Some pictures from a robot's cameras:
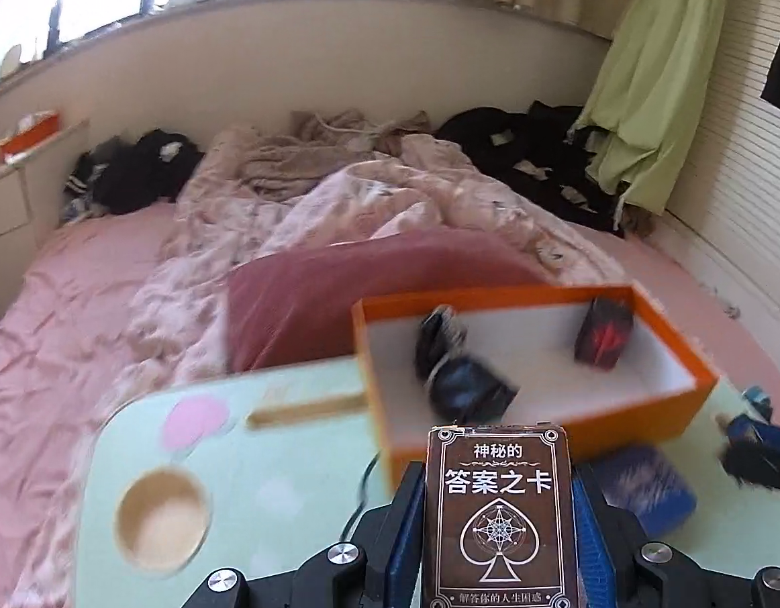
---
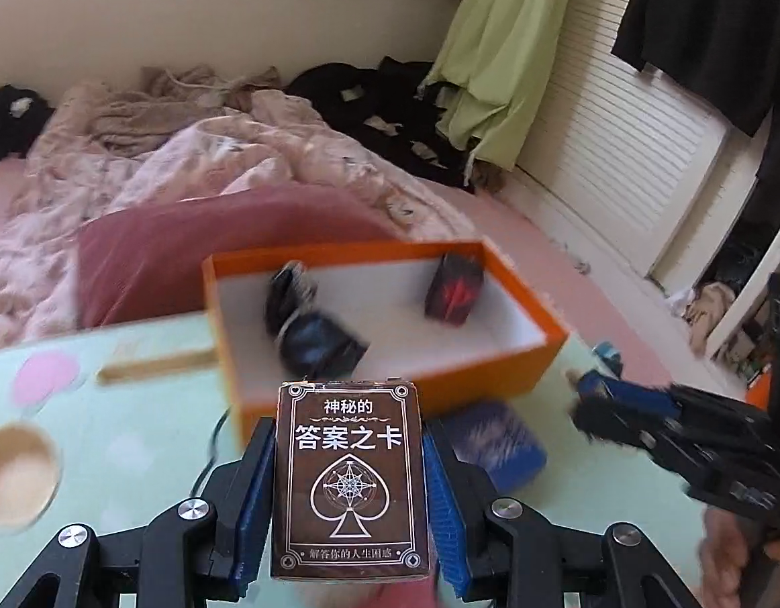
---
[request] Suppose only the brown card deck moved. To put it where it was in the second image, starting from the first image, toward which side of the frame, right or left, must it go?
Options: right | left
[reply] left
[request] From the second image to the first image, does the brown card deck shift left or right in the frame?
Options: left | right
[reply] right
